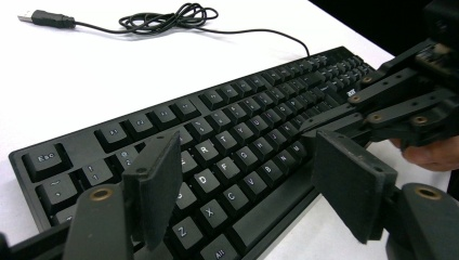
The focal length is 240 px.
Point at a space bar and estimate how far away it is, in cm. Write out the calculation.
Position in the image: (247, 231)
Opposite edges: (263, 201), (280, 219)
Size in the image = sqrt((280 - 263)**2 + (219 - 201)**2) = 25 px
True size ~ 1.6 cm
Distance = focal length * true size / size in the image = 240 * 1.6 / 25 = 15.4 cm
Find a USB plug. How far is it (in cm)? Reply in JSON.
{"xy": [39, 17], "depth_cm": 22.6}
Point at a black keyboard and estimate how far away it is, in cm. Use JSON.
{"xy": [247, 191], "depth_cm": 16.0}
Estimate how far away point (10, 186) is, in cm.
13.5
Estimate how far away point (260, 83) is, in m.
0.24
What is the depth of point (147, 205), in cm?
6.9
